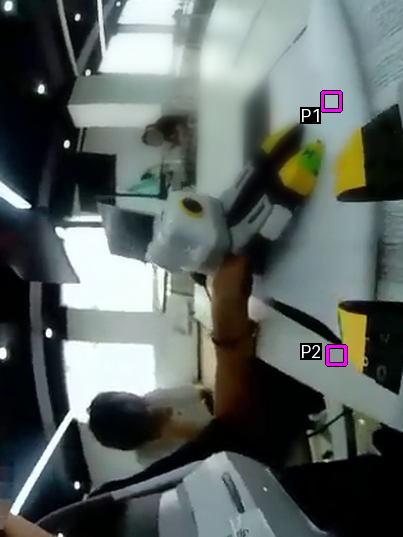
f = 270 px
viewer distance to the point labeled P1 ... 18.3 cm
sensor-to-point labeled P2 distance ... 19.8 cm
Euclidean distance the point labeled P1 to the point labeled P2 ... 21.9 cm
